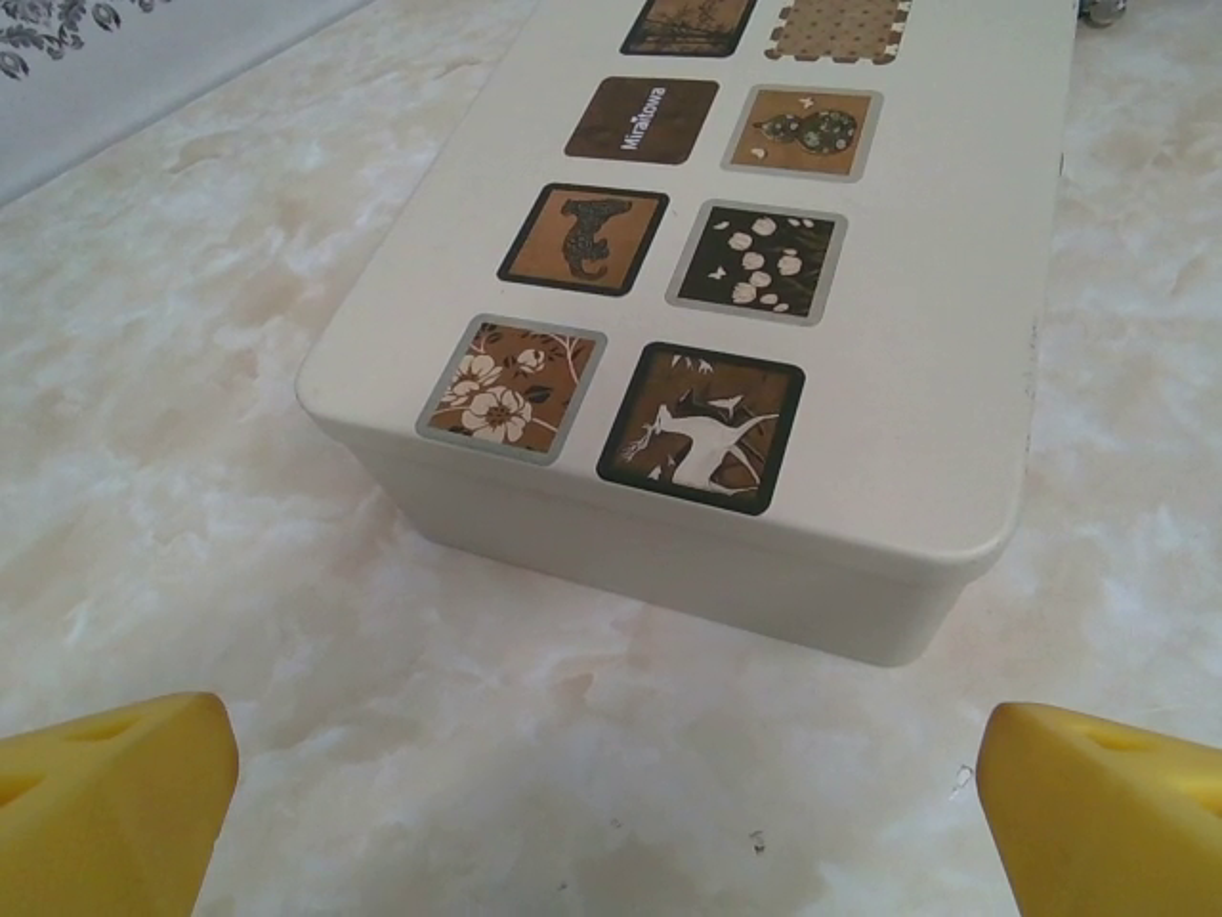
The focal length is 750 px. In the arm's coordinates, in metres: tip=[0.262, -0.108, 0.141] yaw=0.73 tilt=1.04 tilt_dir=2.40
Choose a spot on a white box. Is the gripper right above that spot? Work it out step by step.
White box: pixel (884, 505)
Going straight down, the gripper lands at: (685, 854)
Gap right in the image ~ 0.050 m
Gap up in the image ~ 0.054 m
Image right, in the arm's axes = (cos(yaw), sin(yaw)) = (cos(0.73), sin(0.73)) = (0.745, 0.667)
Image up, in the arm's axes = (-sin(yaw), cos(yaw)) = (-0.667, 0.745)
Move = gap right * image right + gap up * image up = 0.050 * (0.745, 0.667) + 0.054 * (-0.667, 0.745) = (0.001, 0.074) m
Target = tip + move = (0.262, -0.108) + (0.001, 0.074) = (0.263, -0.034) m
Distance to move = sqrt(0.001**2 + 0.074**2) = 0.074 m
Lined up (within 0.02 m)? 0.074 >= 0.02, so no
